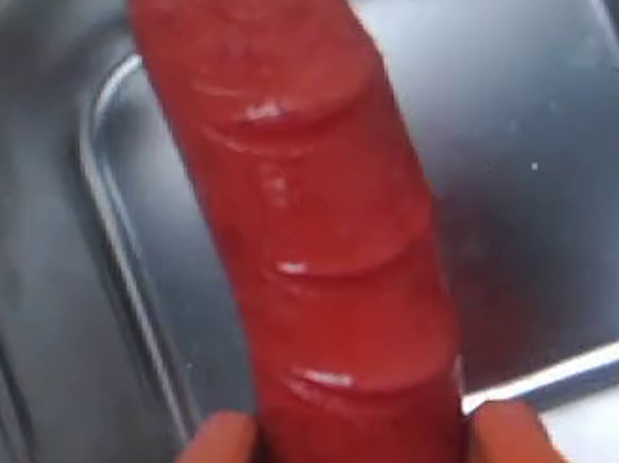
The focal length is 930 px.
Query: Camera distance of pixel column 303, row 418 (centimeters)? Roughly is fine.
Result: 10 centimeters.
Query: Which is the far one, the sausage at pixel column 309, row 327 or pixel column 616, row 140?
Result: Pixel column 616, row 140.
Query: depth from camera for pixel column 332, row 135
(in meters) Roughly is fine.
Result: 0.10 meters.
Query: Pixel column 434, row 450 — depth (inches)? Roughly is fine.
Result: 4 inches.
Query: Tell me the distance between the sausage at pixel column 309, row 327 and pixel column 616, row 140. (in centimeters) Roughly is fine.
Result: 11 centimeters.
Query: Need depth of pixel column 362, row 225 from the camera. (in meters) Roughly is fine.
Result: 0.10 meters.
